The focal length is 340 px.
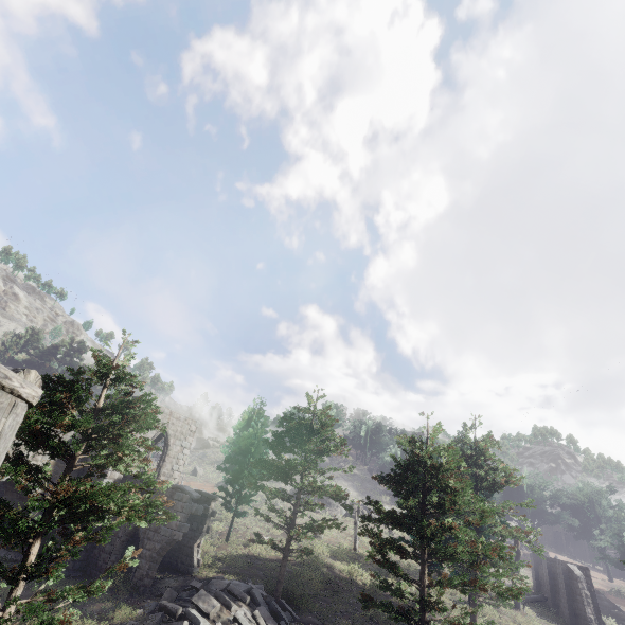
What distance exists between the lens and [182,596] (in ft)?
51.7

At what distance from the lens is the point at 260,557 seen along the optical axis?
23.9 m

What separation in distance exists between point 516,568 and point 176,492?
18182 millimetres

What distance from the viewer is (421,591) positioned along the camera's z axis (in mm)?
12019

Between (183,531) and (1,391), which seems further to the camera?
(183,531)

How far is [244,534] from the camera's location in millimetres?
27637

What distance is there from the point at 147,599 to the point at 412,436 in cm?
1495

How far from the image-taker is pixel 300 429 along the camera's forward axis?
22.0 metres

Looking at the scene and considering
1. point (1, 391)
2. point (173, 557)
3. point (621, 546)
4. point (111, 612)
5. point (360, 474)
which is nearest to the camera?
point (1, 391)

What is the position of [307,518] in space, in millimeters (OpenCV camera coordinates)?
(-616, 24066, 38771)

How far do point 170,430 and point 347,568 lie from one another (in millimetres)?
16697

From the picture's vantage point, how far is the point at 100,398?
1015 cm

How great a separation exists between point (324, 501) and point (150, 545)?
3492 cm

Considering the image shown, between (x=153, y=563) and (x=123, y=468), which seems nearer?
(x=123, y=468)

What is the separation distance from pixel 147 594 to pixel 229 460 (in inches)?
409

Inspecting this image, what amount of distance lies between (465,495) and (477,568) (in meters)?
2.34

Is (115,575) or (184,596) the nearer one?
(184,596)

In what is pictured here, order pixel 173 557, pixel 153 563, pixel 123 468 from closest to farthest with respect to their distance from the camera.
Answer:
1. pixel 123 468
2. pixel 153 563
3. pixel 173 557

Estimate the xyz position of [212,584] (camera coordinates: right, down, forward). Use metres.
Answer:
(-5.10, 13.88, 16.79)

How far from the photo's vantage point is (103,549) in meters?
18.4

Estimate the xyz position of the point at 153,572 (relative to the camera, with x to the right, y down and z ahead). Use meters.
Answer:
(-8.09, 13.28, 16.68)

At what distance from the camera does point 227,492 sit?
2551cm

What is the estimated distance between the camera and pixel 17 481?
832cm
